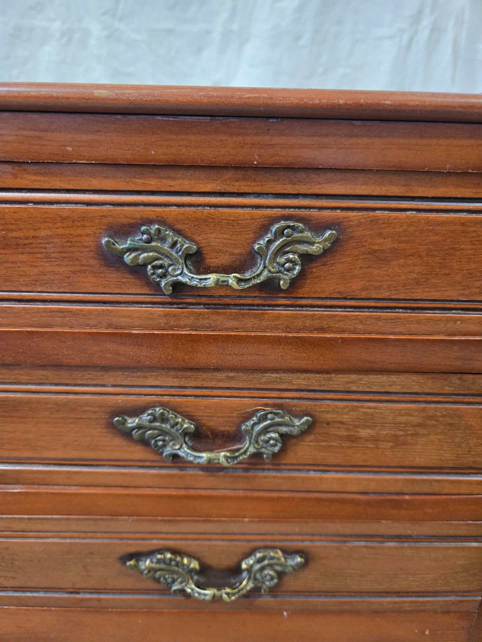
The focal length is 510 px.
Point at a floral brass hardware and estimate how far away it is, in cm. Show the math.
Pixel: (177, 252)
Opposite edges: (112, 254), (330, 246)
Size in pixels = √((330 − 112)² + (254 − 246)²) = 218 px
Real size ≈ 10.8 cm
Distance = focal length × real size / size in pixels = 510 × 10.8 / 218 = 25.3 cm
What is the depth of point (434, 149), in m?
0.239
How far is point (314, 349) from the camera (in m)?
0.276
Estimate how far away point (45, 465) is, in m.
0.309
